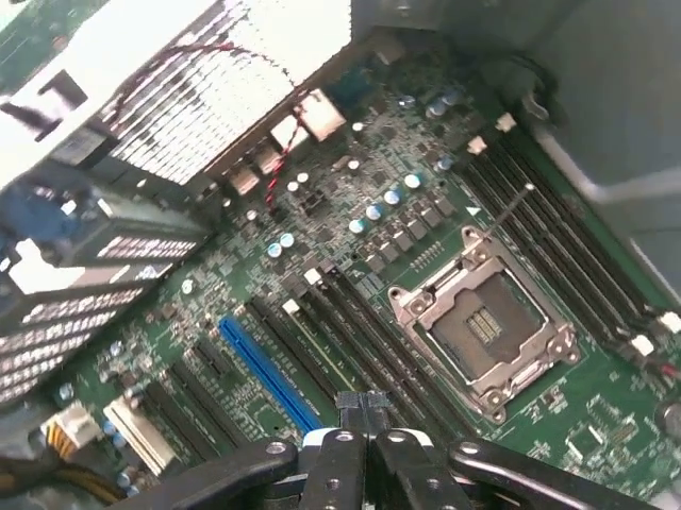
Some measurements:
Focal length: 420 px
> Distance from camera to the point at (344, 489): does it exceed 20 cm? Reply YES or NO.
NO.
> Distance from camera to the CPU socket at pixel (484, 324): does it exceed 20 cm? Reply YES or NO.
YES.
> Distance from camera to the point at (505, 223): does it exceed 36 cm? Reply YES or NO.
NO.
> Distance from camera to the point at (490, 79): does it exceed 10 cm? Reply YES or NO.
YES.
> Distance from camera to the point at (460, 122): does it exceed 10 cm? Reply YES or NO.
YES.
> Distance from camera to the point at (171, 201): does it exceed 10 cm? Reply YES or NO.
YES.
